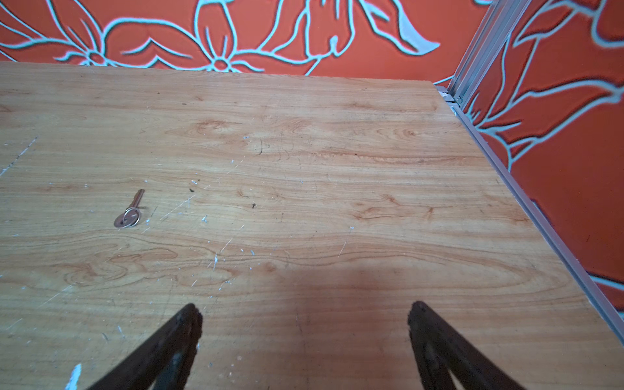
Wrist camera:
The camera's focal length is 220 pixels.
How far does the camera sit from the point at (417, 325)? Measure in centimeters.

8.8cm

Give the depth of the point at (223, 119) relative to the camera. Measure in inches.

12.2in

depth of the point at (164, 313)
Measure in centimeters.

16.1cm

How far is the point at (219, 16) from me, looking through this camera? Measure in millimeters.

364mm

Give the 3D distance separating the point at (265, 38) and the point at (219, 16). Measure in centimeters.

7.8cm

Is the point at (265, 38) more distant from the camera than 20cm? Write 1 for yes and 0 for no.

1

